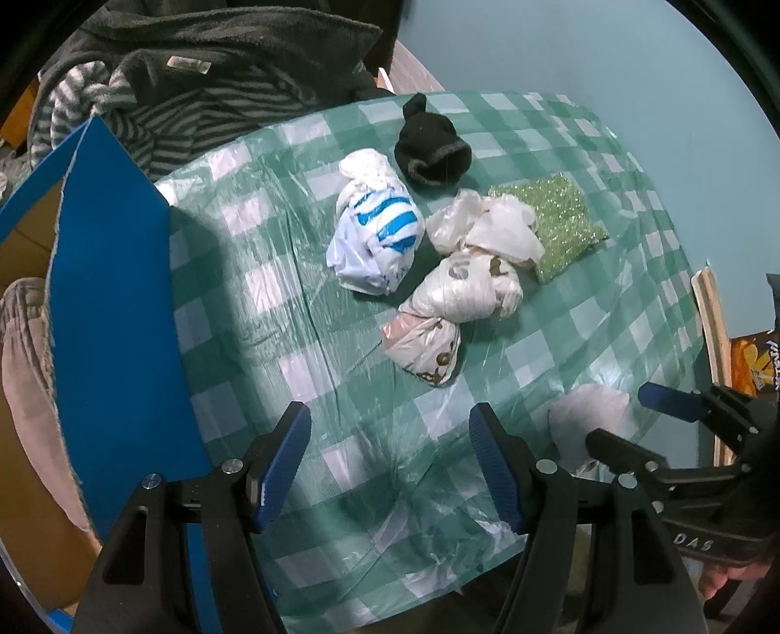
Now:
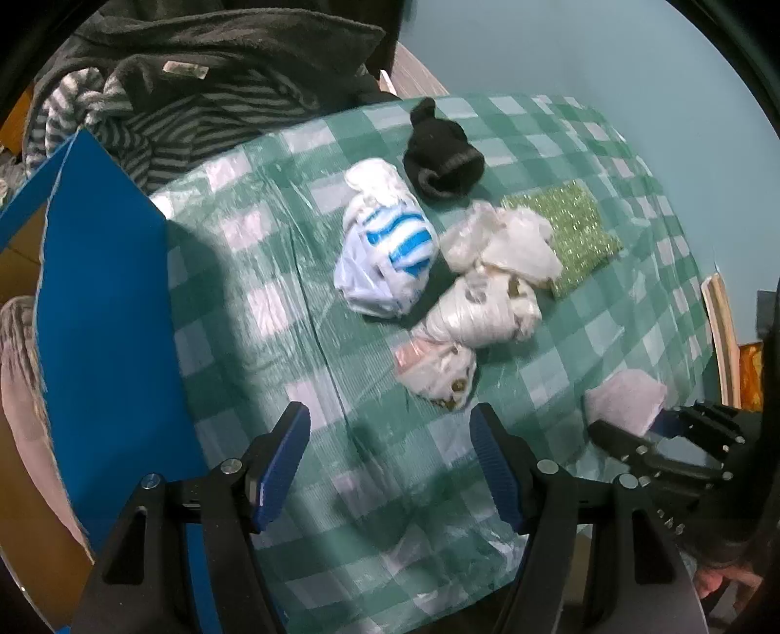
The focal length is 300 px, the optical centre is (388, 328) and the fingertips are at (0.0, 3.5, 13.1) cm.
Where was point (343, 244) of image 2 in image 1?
[336, 227]
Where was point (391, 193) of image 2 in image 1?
[381, 179]
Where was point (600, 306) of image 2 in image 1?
[586, 292]
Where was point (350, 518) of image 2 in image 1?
[338, 492]
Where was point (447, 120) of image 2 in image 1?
[437, 114]
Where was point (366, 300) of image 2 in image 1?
[356, 277]
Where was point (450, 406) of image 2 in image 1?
[435, 380]
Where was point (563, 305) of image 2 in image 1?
[547, 289]
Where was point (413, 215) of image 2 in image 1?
[400, 198]
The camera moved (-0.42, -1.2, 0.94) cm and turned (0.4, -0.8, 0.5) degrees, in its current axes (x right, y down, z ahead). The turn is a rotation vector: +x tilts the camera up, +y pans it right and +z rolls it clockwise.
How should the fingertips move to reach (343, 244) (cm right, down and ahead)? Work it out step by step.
In image 1: (336, 227)
Lens distortion: too large to triangulate
Depth by eye: about 15.5 cm
Right of the camera: about -2.4 cm
Down from the camera: about -4.5 cm
Offset = (right, down, depth) - fingertips = (-2.4, -4.5, 15.5) - (0.0, 3.5, 13.1) = (-2.4, -8.0, 2.4) cm
Between the fingers? no
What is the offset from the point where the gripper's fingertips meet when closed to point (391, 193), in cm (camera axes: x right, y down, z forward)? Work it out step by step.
In image 1: (381, 179)
Lens distortion: too large to triangulate
Depth by eye: about 14.4 cm
Right of the camera: about 0.2 cm
Down from the camera: about -7.0 cm
Offset = (right, down, depth) - fingertips = (0.2, -7.0, 14.4) - (0.0, 3.5, 13.1) = (0.2, -10.5, 1.3) cm
Between the fingers? no
